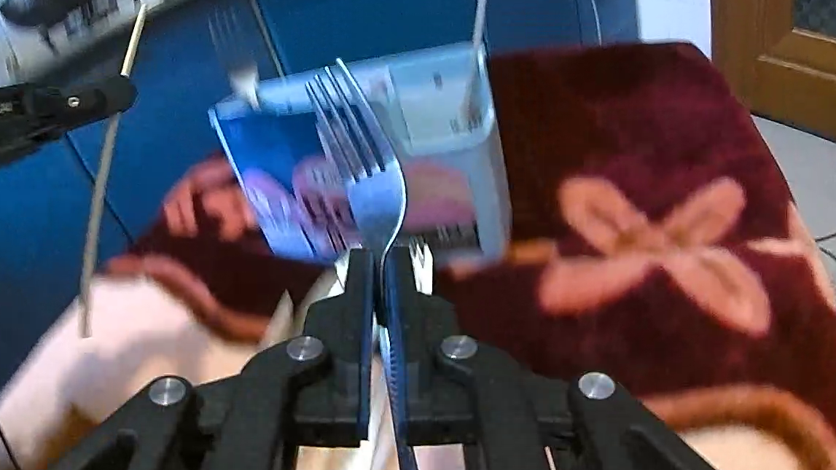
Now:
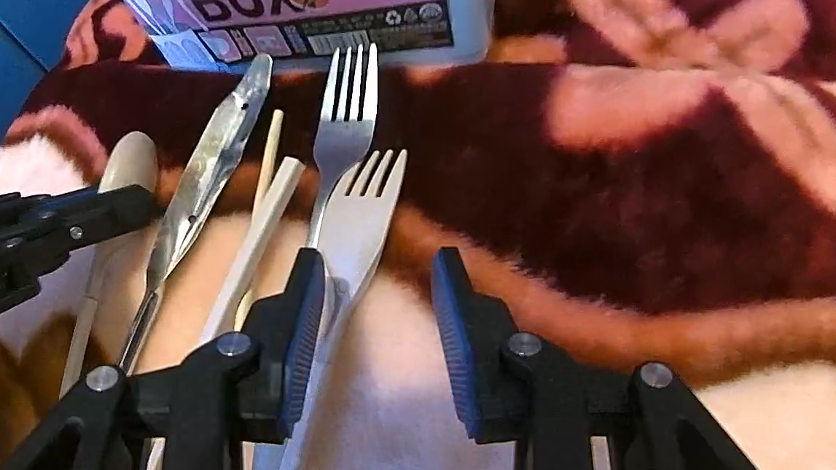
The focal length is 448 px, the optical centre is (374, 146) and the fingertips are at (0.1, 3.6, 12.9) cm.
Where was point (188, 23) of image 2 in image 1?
[298, 222]
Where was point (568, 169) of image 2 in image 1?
[550, 324]
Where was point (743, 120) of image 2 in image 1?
[674, 283]
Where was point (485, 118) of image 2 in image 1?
[499, 298]
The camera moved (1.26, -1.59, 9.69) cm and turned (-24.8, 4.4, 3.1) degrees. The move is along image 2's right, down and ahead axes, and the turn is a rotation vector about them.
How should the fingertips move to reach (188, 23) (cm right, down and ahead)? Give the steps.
Match in image 1: (298, 222)
Lens distortion: too large to triangulate
Estimated depth ~ 19.7 cm
Right of the camera ~ -9.0 cm
Down from the camera ~ -5.9 cm
From the fingertips = (right, down, depth) - fingertips = (-9.0, -5.9, 19.7) - (0.1, 3.6, 12.9) = (-9.1, -9.5, 6.8) cm
Would the fingertips close on that exact spot? no
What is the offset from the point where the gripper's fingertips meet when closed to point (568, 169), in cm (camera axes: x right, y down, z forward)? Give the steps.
Match in image 1: (550, 324)
Lens distortion: too large to triangulate
Estimated depth ~ 14.0 cm
Right of the camera ~ 6.5 cm
Down from the camera ~ 0.8 cm
From the fingertips = (right, down, depth) - fingertips = (6.5, 0.8, 14.0) - (0.1, 3.6, 12.9) = (6.4, -2.8, 1.1) cm
Would the fingertips close on that exact spot? no
